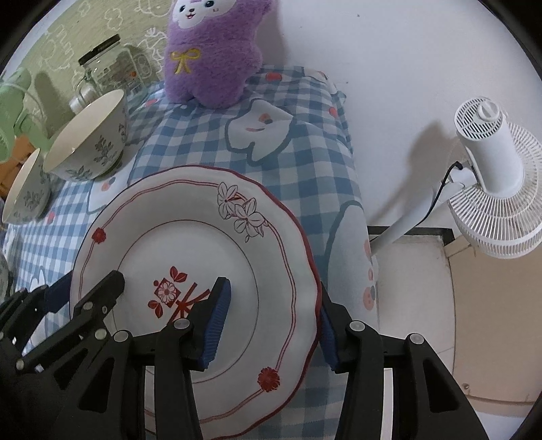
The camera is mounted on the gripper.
Prompt: Distance from the spot at pixel x=109, y=273 to the spot at pixel x=245, y=162 (m)? Just the number.
Response: 0.141

Prompt: What's the distance to the spot at pixel x=184, y=204 from the camera position (m)? Just the number.
Response: 0.136

Prompt: How far from the camera would you say the spot at pixel x=264, y=402 is (m)? Just the number.
Response: 0.078

